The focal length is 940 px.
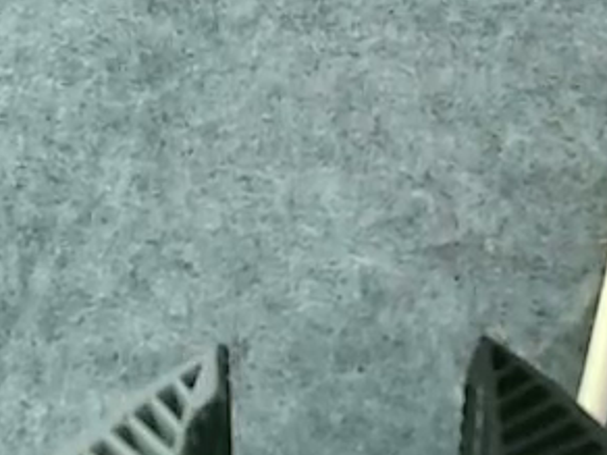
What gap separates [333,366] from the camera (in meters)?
0.18

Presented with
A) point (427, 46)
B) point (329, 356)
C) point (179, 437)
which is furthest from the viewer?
point (427, 46)

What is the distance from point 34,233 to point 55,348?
2.5 centimetres

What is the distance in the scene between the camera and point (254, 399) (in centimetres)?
17.8

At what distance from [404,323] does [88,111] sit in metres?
0.08

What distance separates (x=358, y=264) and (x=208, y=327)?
32 millimetres

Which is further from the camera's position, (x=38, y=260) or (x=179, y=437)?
(x=38, y=260)

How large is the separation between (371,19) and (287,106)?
29 mm

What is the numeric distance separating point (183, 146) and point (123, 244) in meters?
0.03

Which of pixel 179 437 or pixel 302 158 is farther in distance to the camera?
pixel 302 158

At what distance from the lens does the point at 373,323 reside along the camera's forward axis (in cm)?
18.4

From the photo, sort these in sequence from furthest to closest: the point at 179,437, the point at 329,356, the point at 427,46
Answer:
the point at 427,46 → the point at 329,356 → the point at 179,437

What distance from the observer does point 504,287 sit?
0.19 meters

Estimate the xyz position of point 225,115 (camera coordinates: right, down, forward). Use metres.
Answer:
(-0.017, -0.024, 0.201)

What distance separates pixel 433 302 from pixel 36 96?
0.10m

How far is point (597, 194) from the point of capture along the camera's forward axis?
19.4 cm

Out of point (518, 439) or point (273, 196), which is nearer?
point (518, 439)

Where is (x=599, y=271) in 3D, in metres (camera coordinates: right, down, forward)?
(0.059, 0.009, 0.188)

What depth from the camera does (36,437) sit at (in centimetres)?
17.6

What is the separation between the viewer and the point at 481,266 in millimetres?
188

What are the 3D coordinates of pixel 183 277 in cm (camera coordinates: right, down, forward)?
(-2.4, 1.0, 18.7)

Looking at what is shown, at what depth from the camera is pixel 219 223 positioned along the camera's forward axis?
0.629ft

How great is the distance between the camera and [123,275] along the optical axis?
0.19 m
